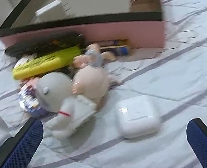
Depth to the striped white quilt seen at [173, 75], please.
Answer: 199mm
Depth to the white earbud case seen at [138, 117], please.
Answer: 165mm
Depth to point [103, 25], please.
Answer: 215mm
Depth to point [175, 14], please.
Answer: 261mm
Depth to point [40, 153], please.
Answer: 182mm
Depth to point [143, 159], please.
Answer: 155mm
